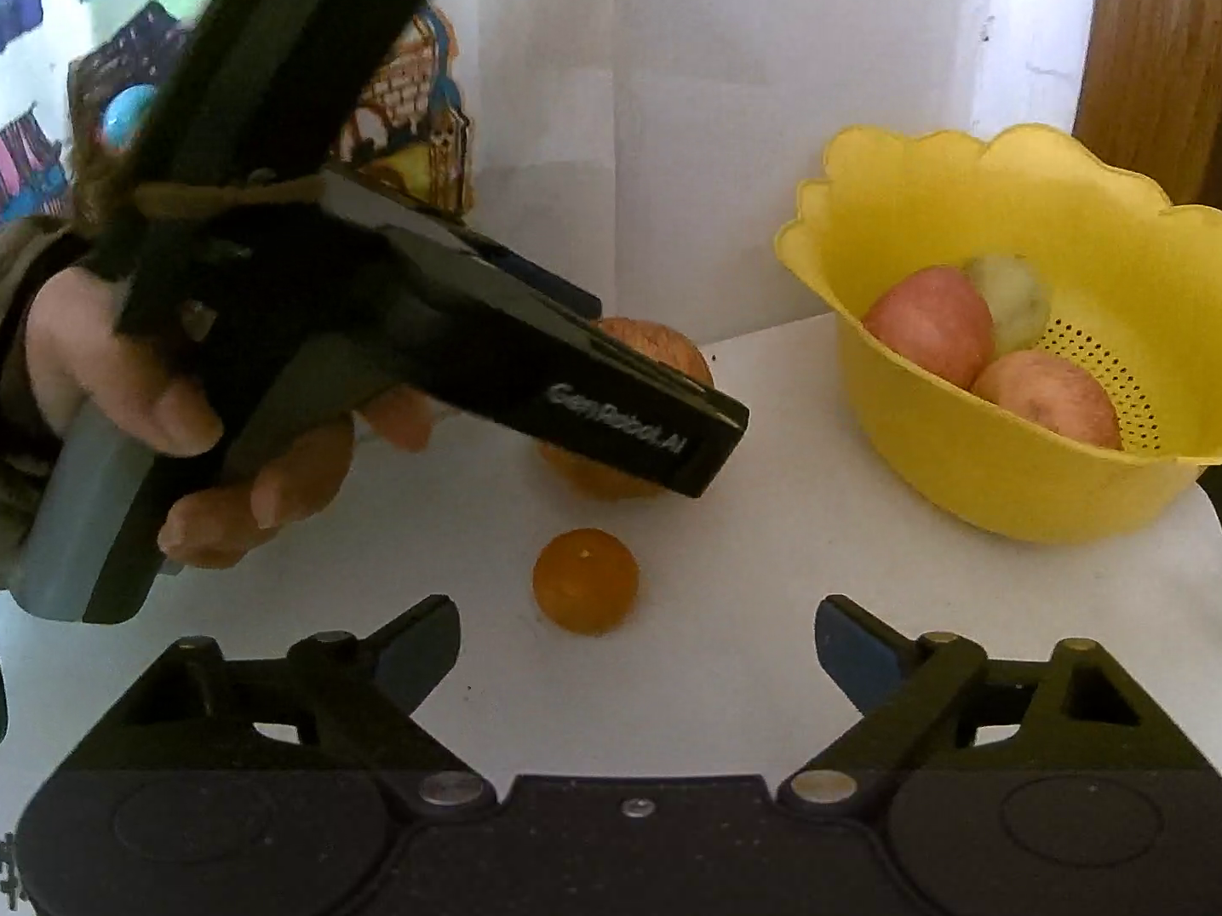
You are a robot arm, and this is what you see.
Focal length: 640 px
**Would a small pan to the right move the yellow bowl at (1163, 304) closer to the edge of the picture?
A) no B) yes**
A) no

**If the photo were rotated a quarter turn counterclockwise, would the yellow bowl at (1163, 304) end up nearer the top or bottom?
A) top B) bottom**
A) top

